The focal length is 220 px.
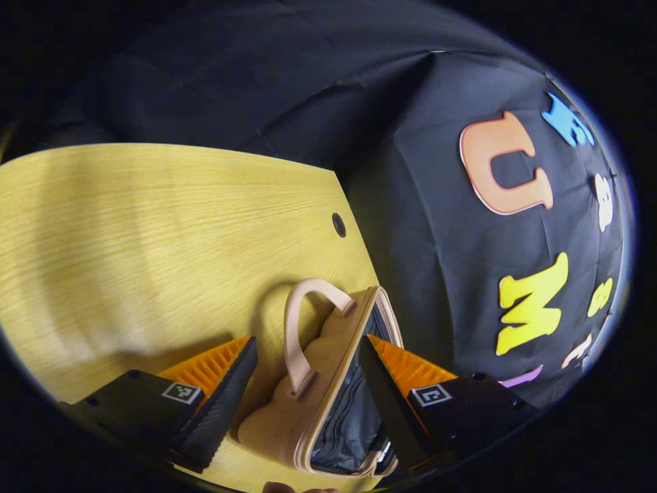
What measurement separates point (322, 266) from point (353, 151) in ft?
1.118

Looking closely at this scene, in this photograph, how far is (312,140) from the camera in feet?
1.515

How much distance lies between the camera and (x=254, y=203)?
0.609ft

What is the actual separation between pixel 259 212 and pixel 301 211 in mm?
82

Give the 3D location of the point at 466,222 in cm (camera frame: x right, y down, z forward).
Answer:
(31.4, -6.3, 41.9)

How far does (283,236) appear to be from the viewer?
0.214m

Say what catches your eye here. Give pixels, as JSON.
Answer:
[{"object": "carry handle", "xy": [293, 323]}]

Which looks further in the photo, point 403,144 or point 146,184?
point 403,144

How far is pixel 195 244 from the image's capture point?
0.119 m

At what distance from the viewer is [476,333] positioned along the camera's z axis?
18.38 inches

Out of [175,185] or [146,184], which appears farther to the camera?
[175,185]

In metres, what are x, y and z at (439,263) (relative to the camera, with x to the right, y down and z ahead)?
(0.263, 0.044, 0.467)

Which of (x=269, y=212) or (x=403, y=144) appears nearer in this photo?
(x=269, y=212)

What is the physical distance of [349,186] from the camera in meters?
0.490

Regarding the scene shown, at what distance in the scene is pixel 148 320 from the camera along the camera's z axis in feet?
0.252

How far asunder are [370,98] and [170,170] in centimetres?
45.6

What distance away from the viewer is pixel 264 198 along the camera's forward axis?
0.201 meters

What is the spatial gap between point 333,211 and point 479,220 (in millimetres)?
338
